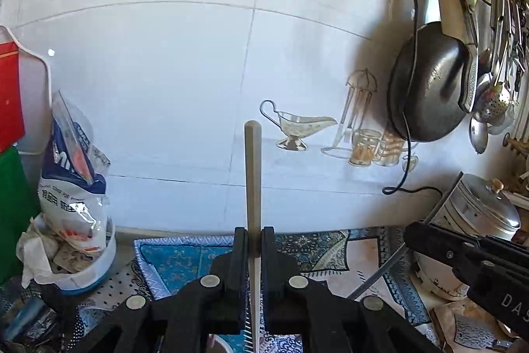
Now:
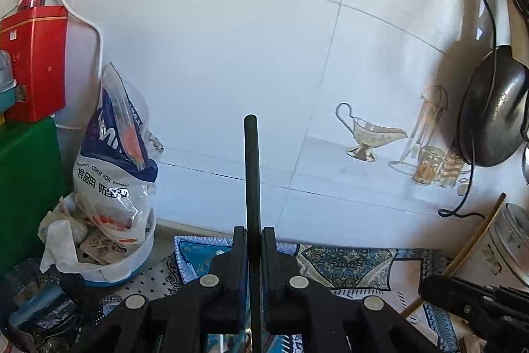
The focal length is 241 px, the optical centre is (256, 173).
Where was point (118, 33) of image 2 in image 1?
[62, 63]
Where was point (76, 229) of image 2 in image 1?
[48, 245]
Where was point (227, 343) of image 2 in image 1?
hidden
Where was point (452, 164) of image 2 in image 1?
[391, 143]
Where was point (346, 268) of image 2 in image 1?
[300, 253]
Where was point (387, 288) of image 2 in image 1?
[345, 268]
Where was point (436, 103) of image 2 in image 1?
[364, 87]
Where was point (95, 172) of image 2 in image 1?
[56, 192]
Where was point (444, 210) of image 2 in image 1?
[388, 188]
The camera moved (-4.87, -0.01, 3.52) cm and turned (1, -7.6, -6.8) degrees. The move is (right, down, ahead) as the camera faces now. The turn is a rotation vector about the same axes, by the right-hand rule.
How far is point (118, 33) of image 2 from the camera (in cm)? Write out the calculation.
In image 1: (62, 63)
Lens distortion: too large to triangulate
Depth ≈ 26.9 cm
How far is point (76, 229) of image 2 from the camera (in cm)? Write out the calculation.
In image 1: (48, 245)
Lens distortion: too large to triangulate
Depth ≈ 30.7 cm
